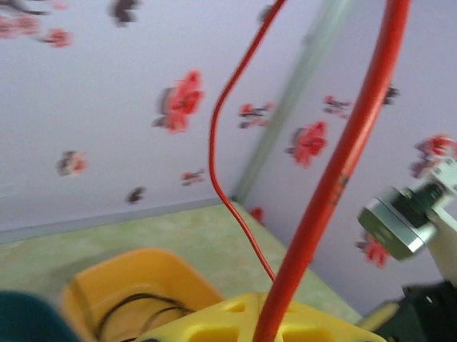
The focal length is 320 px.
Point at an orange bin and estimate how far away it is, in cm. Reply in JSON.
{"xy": [153, 271], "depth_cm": 44.6}
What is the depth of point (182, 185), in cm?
67.9
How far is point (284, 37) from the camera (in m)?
0.629
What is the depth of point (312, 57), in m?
0.691
